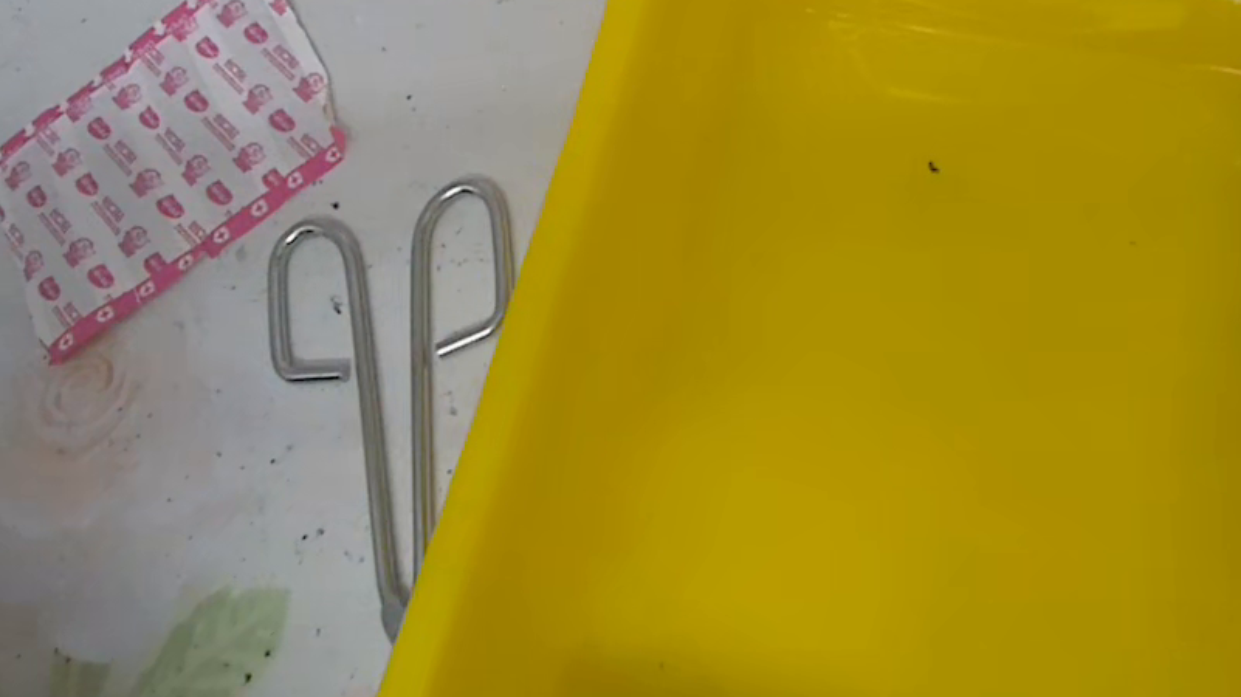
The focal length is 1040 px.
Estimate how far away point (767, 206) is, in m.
0.284
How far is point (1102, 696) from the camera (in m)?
0.233
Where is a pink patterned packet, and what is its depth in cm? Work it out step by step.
Location: (127, 186)
Edges: (14, 257), (314, 50)
Size in the image = sqrt((314 - 14)**2 + (257 - 50)**2) = 364 px
Real size ~ 11.6 cm
Distance from the camera = focal length * real size / size in the image = 1040 * 11.6 / 364 = 33.1 cm
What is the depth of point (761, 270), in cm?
27.9
